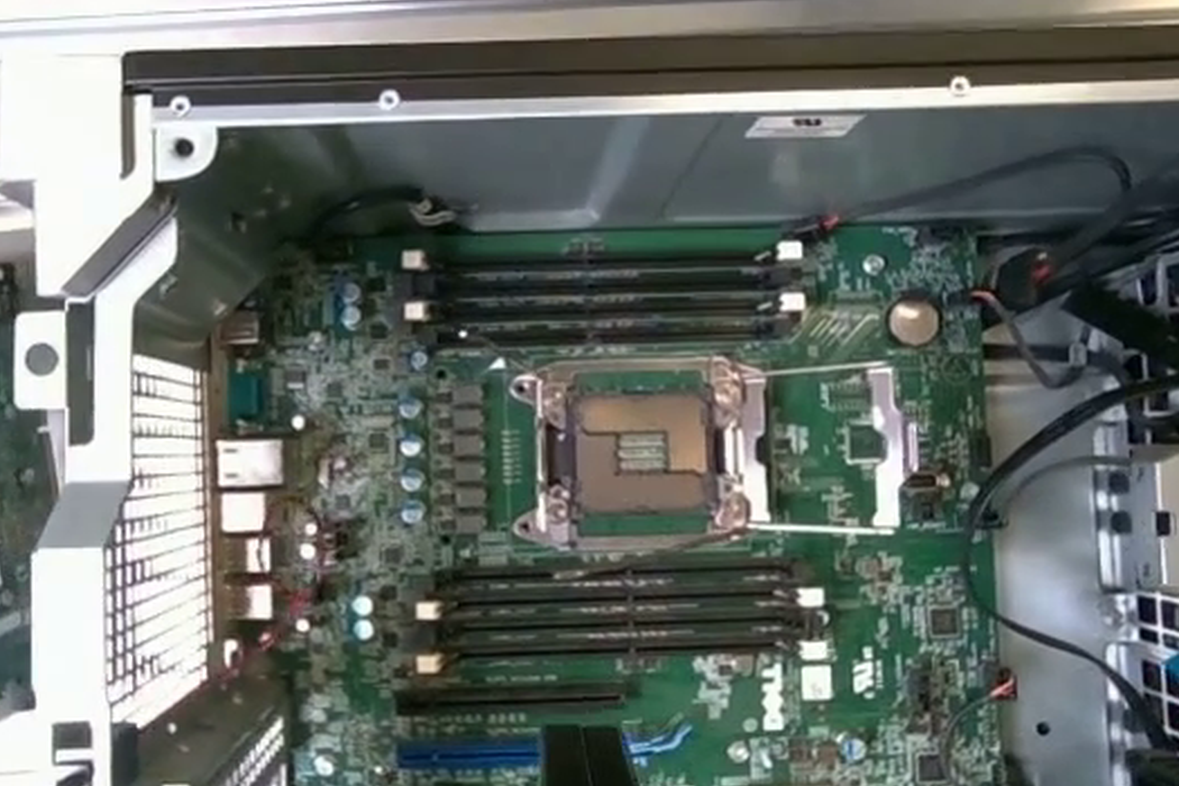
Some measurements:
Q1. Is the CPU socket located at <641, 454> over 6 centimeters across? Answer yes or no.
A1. Yes

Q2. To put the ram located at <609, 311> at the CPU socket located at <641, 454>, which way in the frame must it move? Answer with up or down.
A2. Down

